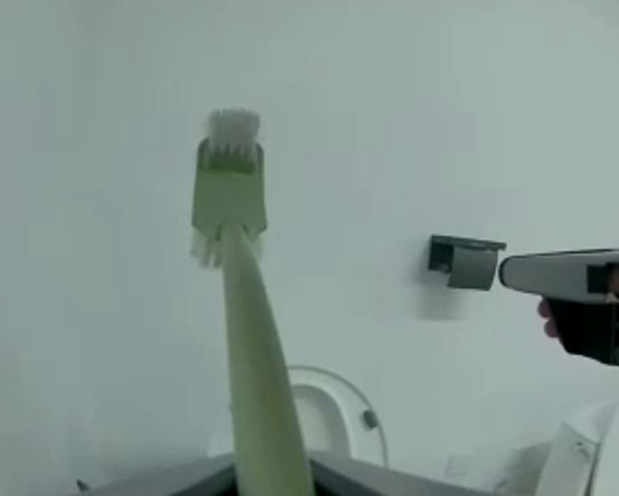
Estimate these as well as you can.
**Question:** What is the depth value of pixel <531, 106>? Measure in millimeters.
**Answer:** About 938 mm from the camera.

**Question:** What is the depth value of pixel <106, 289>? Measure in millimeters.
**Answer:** About 859 mm from the camera.

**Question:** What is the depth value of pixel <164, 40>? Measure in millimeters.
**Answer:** About 848 mm from the camera.

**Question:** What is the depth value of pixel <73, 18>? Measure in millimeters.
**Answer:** About 720 mm from the camera.

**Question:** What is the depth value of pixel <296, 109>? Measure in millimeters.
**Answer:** About 889 mm from the camera.

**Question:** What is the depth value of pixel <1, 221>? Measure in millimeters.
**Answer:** About 530 mm from the camera.

